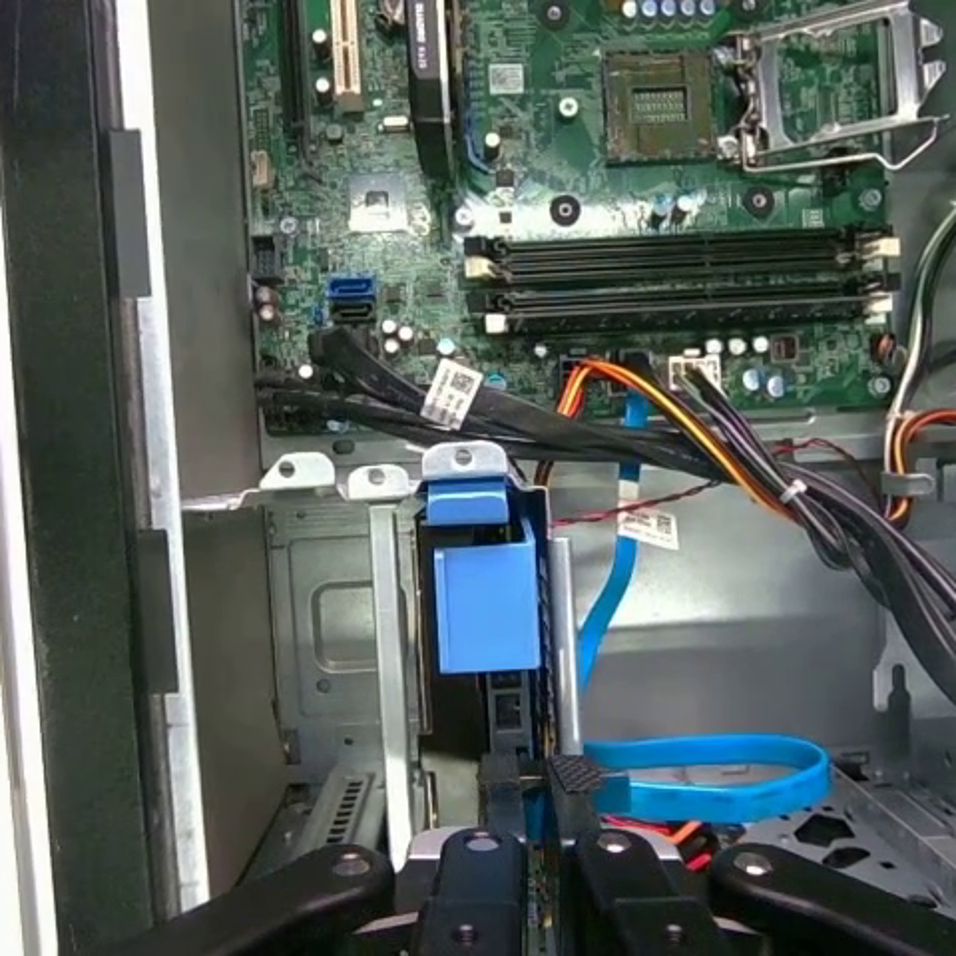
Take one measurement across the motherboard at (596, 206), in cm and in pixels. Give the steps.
Physical span ≈ 24.6 cm
Edge pixels: (249, 206), (885, 206)
Apparent span = 885 - 249 = 636 px
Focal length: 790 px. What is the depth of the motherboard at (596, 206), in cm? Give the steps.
Distance = focal length · physical span / apparent span = 790 · 24.6 / 636 = 30.6 cm
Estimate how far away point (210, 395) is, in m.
0.235
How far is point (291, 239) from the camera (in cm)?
30.1
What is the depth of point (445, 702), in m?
0.169
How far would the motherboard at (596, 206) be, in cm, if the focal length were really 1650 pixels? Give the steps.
Distance = focal length · physical span / apparent span = 1650 · 24.6 / 636 = 63.8 cm
